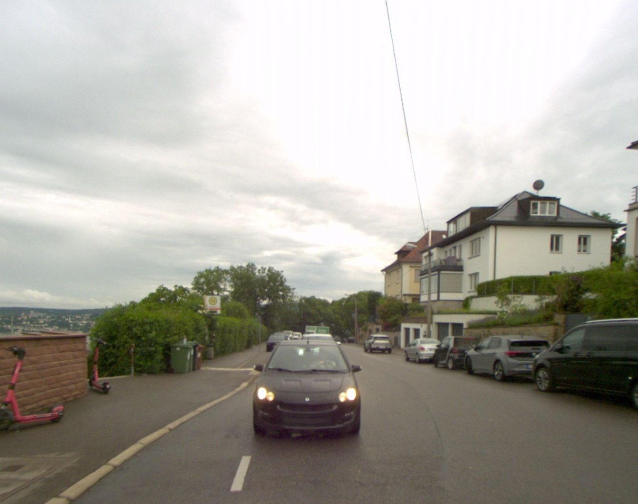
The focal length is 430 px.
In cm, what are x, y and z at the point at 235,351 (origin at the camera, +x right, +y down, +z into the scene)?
(-600, 703, 2994)

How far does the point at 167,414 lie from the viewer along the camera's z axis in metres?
8.12

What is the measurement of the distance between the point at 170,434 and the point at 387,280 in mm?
68776

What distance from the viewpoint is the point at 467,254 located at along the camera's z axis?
43.2 m

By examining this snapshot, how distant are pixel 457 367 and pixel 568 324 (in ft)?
16.1

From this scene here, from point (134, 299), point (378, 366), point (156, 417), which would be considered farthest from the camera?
point (134, 299)

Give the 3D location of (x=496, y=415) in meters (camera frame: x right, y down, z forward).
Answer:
(3.65, 3.34, 8.51)

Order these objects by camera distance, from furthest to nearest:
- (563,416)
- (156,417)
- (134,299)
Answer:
(134,299)
(563,416)
(156,417)

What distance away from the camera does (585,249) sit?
3927 centimetres

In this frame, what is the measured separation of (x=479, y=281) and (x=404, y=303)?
41.2 ft

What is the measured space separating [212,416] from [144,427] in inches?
57.3

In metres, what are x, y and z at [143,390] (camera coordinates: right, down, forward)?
(-4.66, 3.62, 10.80)

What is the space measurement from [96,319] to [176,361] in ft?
11.1

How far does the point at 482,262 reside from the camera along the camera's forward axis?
39.8m

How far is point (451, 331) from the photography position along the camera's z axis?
31.2 m

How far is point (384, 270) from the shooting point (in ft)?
244

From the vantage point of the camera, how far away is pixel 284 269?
3006 inches

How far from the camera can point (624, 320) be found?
615 inches

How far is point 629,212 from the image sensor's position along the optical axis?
22230 millimetres

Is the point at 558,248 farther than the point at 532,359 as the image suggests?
Yes

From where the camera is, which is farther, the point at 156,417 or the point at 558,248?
the point at 558,248

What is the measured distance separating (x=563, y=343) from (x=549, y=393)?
1.37 metres

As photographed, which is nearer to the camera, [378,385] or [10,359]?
[10,359]
